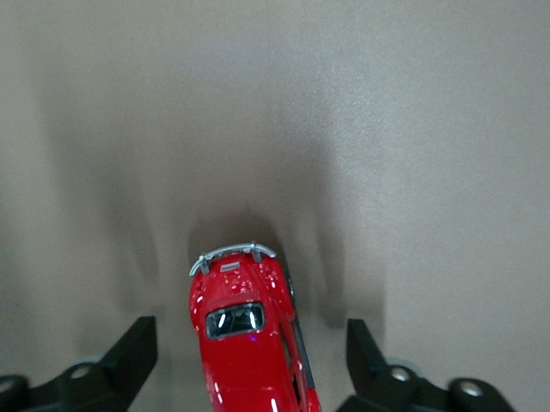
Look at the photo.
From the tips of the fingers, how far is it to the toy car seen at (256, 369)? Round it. 0.04m
